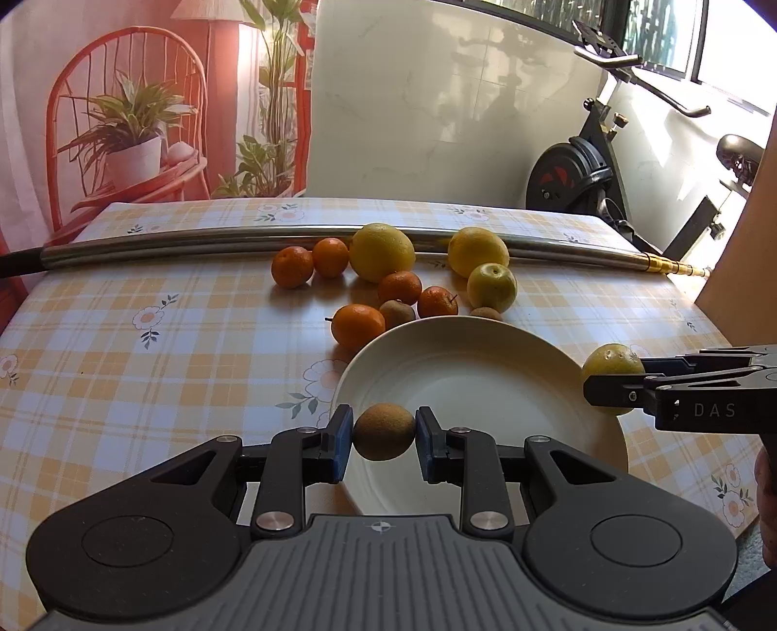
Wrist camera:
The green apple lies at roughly 30.2cm from the camera.
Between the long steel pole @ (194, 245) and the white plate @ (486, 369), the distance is 30.6cm.
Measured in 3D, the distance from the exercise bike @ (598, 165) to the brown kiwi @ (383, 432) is 127.3cm.
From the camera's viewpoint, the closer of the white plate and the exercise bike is the white plate.
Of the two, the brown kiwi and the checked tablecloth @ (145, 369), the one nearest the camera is the brown kiwi.
